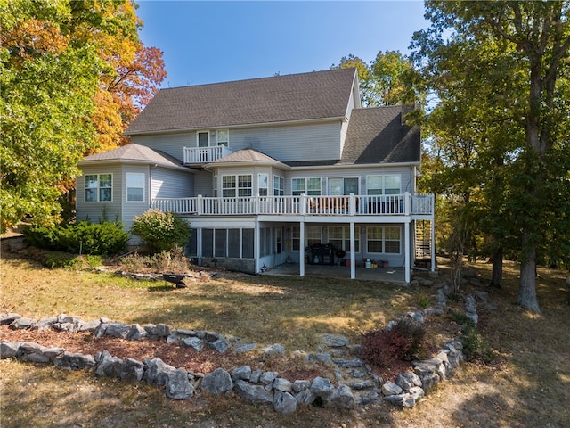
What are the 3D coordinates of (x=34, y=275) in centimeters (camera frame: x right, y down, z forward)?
(-857, 209, 1196)

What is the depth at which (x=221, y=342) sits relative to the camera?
6816mm

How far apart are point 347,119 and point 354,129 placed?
0.79 m

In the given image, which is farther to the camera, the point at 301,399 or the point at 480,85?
the point at 480,85

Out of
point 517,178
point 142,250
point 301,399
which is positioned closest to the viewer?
point 301,399

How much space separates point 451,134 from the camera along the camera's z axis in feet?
52.9

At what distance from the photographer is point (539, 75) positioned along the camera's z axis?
12.5 metres

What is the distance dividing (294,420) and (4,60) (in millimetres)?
10110

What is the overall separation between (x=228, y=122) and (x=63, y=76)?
10.3 meters

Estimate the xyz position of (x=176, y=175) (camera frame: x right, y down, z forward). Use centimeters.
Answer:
(-569, -204, 1839)

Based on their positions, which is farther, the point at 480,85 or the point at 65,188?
the point at 65,188

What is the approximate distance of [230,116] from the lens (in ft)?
64.1

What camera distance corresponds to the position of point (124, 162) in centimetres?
1595

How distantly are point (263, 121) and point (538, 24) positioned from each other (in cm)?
1188

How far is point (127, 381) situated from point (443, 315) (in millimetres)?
8250

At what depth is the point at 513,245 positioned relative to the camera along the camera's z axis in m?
13.0

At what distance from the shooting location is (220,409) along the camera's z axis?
5.17m

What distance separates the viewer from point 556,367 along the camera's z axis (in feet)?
25.8

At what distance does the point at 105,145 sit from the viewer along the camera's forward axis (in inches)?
776

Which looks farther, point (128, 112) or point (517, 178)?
point (128, 112)

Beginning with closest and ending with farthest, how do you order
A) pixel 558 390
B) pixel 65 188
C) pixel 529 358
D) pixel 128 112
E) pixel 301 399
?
pixel 301 399, pixel 558 390, pixel 529 358, pixel 65 188, pixel 128 112

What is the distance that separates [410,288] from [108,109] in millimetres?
17345

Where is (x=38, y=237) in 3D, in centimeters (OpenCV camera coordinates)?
(-989, 95, 1405)
